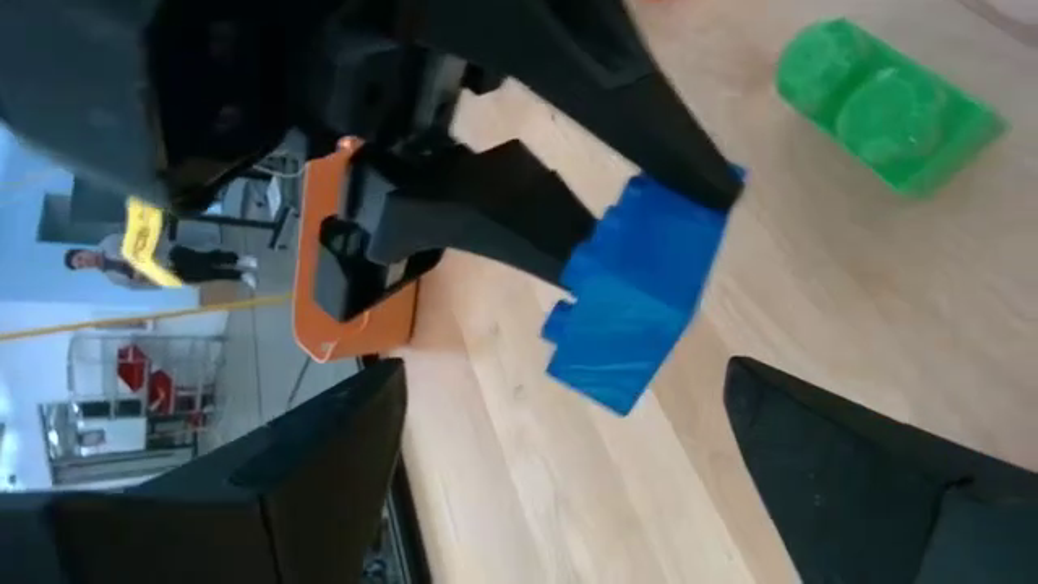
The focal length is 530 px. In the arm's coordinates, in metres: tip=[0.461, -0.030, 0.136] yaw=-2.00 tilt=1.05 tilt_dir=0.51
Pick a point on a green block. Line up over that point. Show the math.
Green block: at (910, 124)
Where the gripper would land: (572, 388)
Error right in the image ≈ 0.037 m
Error up in the image ≈ 0.074 m
Image right, in the arm's axes = (cos(yaw), sin(yaw)) = (cos(-2.00), sin(-2.00)) = (-0.416, -0.909)
Image up, in the arm's axes = (-sin(yaw), cos(yaw)) = (0.909, -0.416)
Move = error right × image right + error up × image up = 0.037 × (-0.416, -0.909) + 0.074 × (0.909, -0.416) = (0.052, -0.064) m
Goal = tip + move = (0.461, -0.030) + (0.052, -0.064) = (0.513, -0.094) m
Distance to move = √(0.052² + (-0.064)²) = 0.082 m
Already lined up (within 0.02 m)? 0.082 ≥ 0.02, so no
